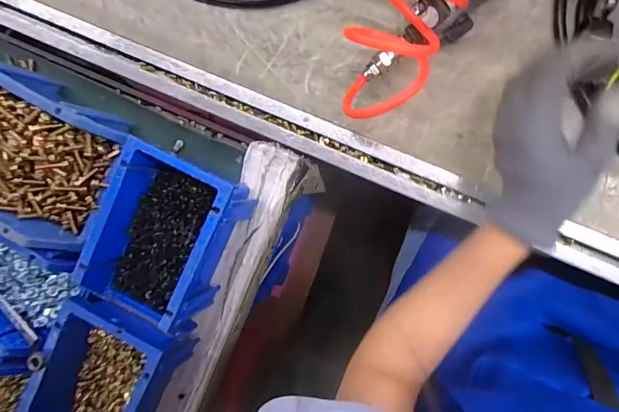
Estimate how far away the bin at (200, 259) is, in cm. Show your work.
Edges: (191, 164), (124, 308)
True size ≈ 14.6 cm
Size in the image = √((191 - 124)² + (308 - 164)²) = 159 px
Focal length ≈ 380 px
Depth = focal length · true size / size in the image = 380 · 14.6 / 159 = 34.9 cm
